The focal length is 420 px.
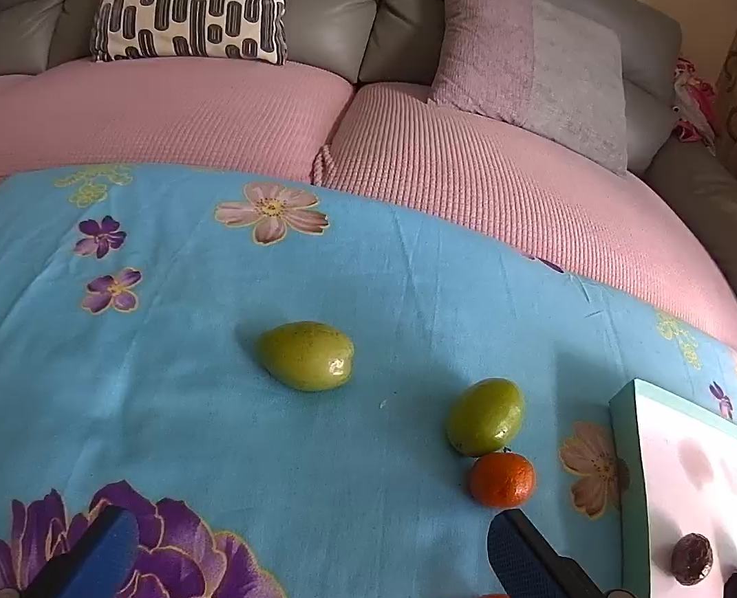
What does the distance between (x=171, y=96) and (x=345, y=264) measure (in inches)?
15.88

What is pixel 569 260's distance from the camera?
437mm

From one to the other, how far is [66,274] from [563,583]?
309mm

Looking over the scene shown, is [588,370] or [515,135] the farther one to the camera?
[515,135]

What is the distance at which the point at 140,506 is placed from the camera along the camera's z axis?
0.501ft

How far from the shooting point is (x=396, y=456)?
0.689 feet

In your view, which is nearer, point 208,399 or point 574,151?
point 208,399

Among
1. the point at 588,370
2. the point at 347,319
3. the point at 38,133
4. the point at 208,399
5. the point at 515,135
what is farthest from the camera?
the point at 515,135

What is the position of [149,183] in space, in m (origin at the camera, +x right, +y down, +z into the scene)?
(-0.181, -0.107, 0.320)

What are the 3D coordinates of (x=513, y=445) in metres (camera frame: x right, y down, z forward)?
(0.089, 0.083, 0.233)

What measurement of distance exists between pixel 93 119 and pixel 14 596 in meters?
0.558

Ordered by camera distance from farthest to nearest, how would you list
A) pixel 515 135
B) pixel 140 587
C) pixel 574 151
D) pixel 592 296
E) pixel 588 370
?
pixel 574 151 → pixel 515 135 → pixel 592 296 → pixel 588 370 → pixel 140 587

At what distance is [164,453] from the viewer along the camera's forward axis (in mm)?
176

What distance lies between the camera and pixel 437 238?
13.87 inches

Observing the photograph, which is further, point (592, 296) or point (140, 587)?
point (592, 296)

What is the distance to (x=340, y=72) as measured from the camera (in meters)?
0.817

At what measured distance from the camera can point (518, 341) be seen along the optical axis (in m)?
0.296

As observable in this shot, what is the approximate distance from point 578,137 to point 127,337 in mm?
759

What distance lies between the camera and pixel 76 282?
0.233 m

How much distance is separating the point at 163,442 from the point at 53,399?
0.071 meters

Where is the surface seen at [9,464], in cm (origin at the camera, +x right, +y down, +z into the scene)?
(-17.7, 7.3, 14.1)

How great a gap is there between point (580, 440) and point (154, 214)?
34.9 cm

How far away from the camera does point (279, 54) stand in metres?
0.674
